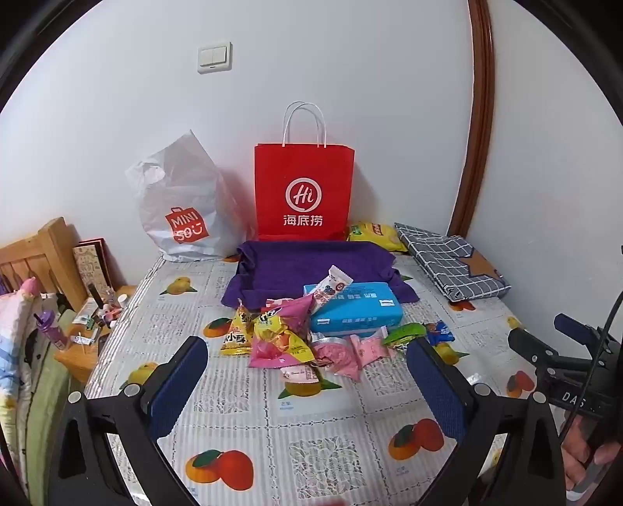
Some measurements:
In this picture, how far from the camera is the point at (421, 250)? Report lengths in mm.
574

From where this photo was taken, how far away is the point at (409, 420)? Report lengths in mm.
253

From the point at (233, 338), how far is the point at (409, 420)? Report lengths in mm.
281

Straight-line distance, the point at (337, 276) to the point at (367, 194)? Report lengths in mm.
446

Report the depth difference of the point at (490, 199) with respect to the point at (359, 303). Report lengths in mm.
209

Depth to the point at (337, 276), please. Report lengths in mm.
323

